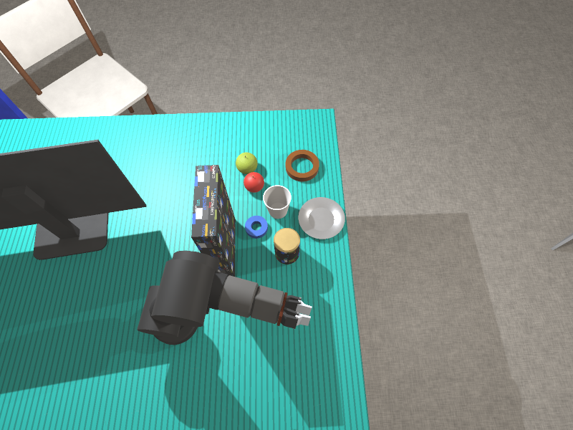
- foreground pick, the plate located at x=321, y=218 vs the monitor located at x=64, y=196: monitor
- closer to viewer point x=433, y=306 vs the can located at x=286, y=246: can located at x=286, y=246
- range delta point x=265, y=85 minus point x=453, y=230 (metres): 0.49
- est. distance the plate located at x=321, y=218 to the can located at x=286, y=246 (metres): 0.20
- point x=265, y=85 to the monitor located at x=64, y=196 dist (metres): 1.84
